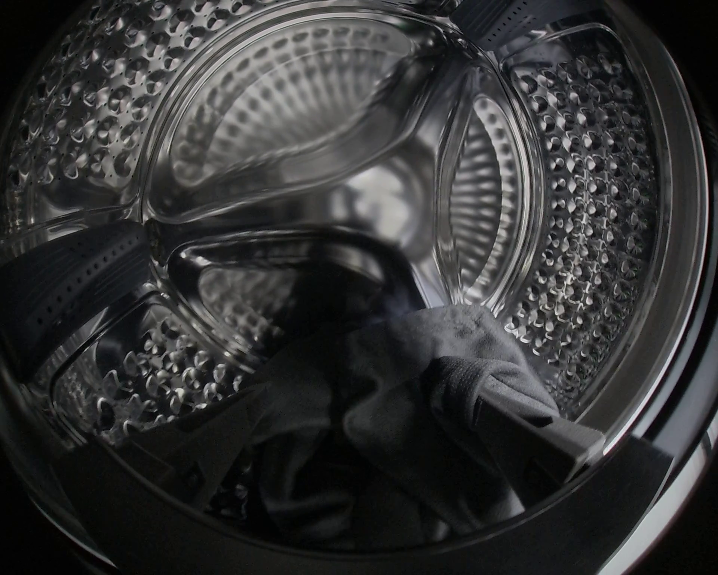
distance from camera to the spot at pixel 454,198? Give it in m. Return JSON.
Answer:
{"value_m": 0.177}
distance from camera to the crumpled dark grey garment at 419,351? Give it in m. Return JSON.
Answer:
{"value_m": 0.102}
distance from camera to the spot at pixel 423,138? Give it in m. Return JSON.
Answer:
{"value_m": 0.142}
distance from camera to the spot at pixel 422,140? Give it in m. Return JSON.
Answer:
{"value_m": 0.142}
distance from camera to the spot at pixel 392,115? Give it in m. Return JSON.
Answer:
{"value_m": 0.134}
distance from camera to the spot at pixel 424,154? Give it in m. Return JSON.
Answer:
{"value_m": 0.142}
